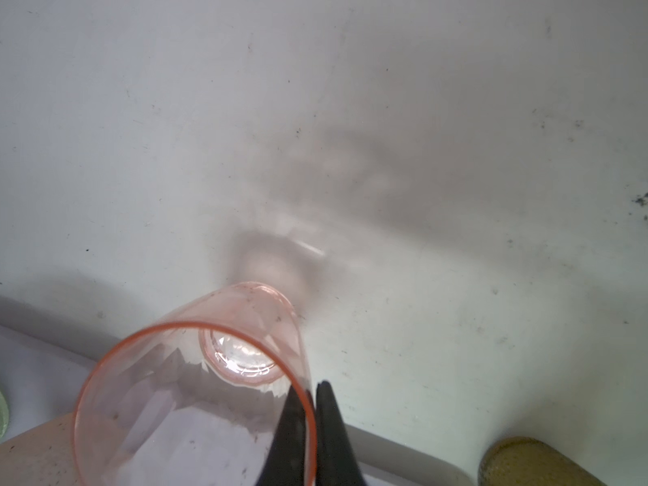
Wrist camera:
What is the depth value of point 628,237?

16.3cm.

how far away is point 43,143 from the camera in this shot

16.3cm.

how far away is point 238,441 from the camera in this shot

11.8cm.

How far into the scene is point 173,297, counting from the camera?

16.9cm.

distance camera point 318,75

15.9cm.

Let me know the depth of point 54,76.

16.1cm.

